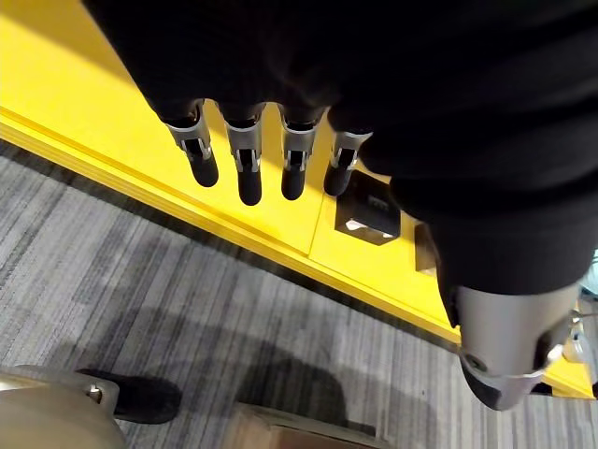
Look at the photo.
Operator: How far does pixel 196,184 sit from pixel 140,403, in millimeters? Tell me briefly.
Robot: The 3D distance between pixel 140,403 and pixel 196,184 comes to 382 millimeters.
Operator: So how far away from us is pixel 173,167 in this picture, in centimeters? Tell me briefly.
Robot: Pixel 173,167 is at a depth of 38.9 centimeters.
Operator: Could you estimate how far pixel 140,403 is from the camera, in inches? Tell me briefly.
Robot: The range from the camera to pixel 140,403 is 18.7 inches.
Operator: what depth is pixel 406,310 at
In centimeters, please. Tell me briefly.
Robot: The camera sees pixel 406,310 at a depth of 50.9 centimeters.
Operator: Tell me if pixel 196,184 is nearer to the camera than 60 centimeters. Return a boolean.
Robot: True
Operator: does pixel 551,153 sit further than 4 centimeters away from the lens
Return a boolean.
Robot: True
